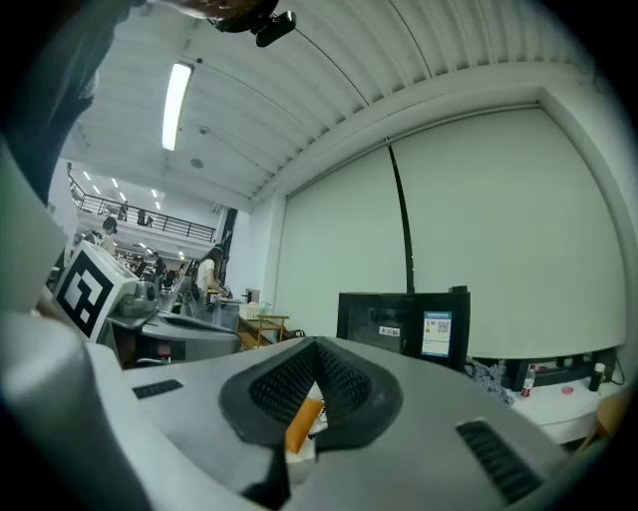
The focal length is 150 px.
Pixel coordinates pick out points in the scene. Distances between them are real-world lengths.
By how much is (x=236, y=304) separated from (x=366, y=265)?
157.2cm

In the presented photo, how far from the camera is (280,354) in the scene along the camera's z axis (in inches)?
3.00

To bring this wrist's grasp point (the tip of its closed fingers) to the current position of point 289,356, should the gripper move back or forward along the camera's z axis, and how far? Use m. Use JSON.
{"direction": "back", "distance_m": 0.032}

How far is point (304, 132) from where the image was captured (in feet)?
5.134

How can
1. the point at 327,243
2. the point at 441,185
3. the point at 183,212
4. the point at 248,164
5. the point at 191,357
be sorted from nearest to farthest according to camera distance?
the point at 191,357 < the point at 441,185 < the point at 327,243 < the point at 248,164 < the point at 183,212

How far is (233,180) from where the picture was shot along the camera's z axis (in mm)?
2340

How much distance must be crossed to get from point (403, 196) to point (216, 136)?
2.385 meters

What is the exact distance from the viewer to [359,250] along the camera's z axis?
1.325 meters

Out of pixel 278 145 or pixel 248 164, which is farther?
pixel 248 164

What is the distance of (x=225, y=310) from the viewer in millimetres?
1596

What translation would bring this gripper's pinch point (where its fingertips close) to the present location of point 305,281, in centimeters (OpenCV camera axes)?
(-15.2, 22.3, 160.6)

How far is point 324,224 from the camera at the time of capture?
168.7 cm

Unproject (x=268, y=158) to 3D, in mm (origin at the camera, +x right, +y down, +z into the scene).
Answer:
(-755, -1487, 1950)

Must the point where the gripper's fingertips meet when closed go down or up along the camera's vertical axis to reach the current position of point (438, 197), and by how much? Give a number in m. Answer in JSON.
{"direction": "up", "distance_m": 0.519}

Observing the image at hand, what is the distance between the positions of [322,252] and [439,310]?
137.0 centimetres

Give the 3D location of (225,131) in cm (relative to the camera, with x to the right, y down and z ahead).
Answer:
(-121.1, -164.1, 142.3)

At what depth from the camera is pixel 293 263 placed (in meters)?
1.932

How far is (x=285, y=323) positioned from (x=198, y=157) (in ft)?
9.285

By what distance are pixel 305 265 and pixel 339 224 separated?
624 millimetres

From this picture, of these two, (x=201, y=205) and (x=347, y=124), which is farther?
(x=201, y=205)

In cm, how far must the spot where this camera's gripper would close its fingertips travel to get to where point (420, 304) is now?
35.0

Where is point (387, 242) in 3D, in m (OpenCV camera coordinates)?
(0.552, -0.129, 1.163)

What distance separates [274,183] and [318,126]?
1.101 meters

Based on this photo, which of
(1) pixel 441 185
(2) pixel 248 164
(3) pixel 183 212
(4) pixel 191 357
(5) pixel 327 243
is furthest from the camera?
(3) pixel 183 212

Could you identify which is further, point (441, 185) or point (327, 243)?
point (327, 243)

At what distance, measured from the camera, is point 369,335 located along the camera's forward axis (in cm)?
40.5

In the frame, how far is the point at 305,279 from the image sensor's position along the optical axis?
171.9 centimetres
